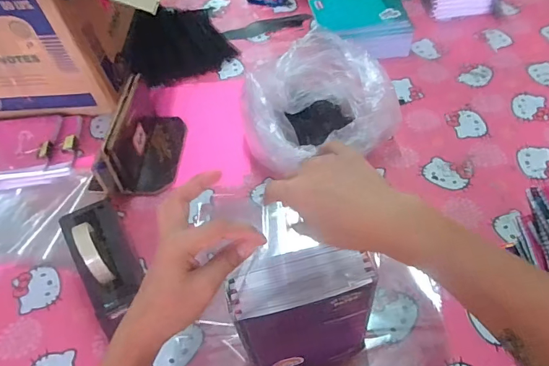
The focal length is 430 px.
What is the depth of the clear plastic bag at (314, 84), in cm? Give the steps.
Endpoints: (251, 154), (379, 64)
True size ~ 30.1 cm
Size in pixels = sqrt((379 - 251)**2 + (154 - 64)**2) = 156 px
Distance = focal length * true size / size in pixels = 430 * 30.1 / 156 = 83.0 cm
